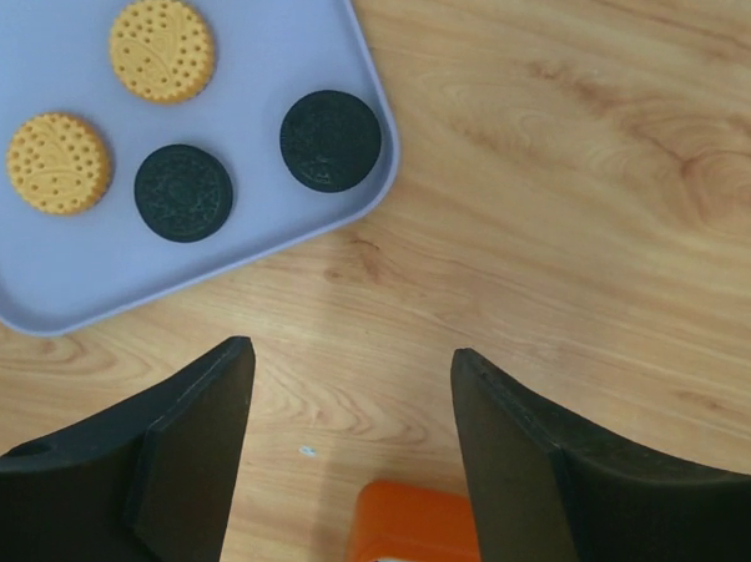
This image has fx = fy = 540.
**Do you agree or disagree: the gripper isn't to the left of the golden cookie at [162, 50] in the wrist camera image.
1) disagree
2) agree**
2

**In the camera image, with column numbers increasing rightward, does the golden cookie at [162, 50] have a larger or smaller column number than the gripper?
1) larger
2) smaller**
2

